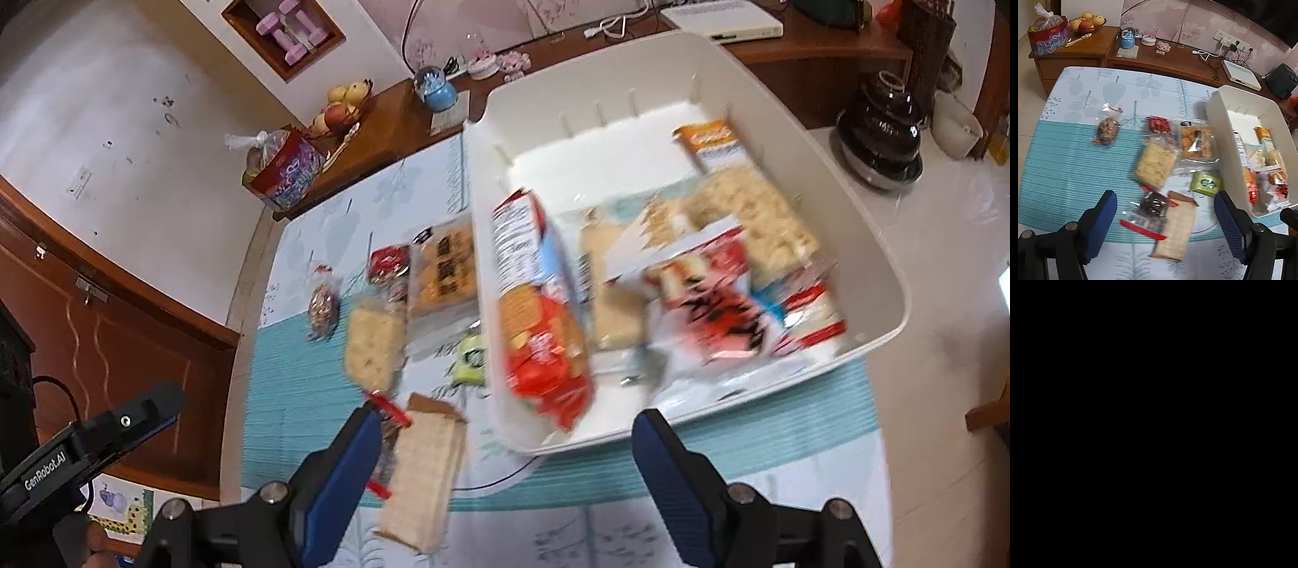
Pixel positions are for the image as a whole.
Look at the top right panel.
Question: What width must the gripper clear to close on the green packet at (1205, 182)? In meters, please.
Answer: Around 0.04 m, I'd say.

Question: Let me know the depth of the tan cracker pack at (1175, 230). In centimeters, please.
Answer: Close to 28 cm.

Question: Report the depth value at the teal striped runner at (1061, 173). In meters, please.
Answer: Its depth is about 0.28 m.

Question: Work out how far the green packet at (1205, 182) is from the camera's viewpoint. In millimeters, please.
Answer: 328 mm or so.

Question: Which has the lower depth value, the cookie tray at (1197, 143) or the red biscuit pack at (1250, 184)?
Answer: The red biscuit pack, it seems.

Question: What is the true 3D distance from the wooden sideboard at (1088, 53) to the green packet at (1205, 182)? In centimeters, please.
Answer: I get 83 cm.

